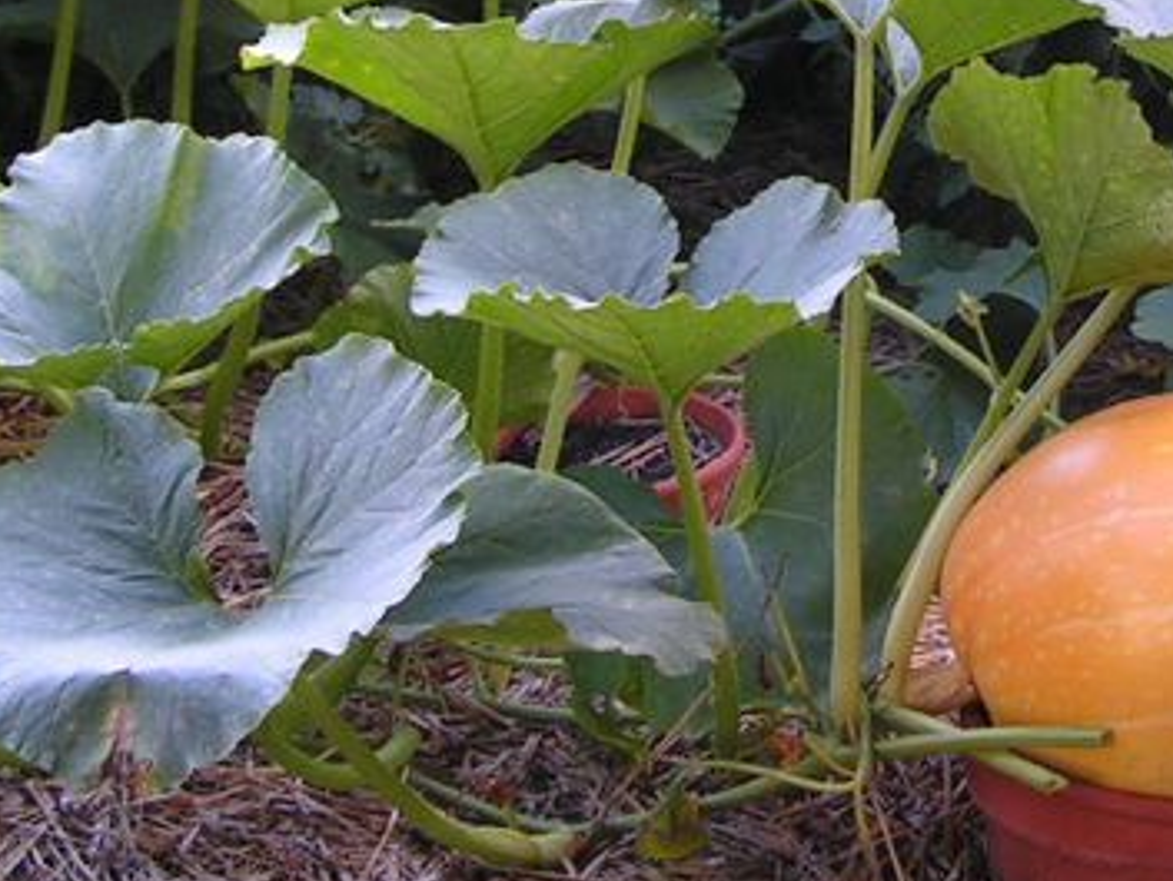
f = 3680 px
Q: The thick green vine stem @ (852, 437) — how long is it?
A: 1.6 ft
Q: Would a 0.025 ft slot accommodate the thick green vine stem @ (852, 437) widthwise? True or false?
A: false
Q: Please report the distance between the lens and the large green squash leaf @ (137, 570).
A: 7.4 ft
